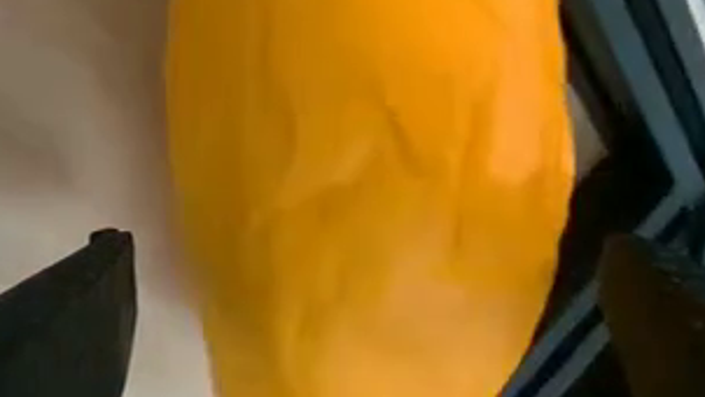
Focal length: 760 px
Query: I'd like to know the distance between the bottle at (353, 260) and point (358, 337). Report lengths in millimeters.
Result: not in the image
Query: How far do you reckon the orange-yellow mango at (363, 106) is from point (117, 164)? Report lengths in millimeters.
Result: 54 millimetres
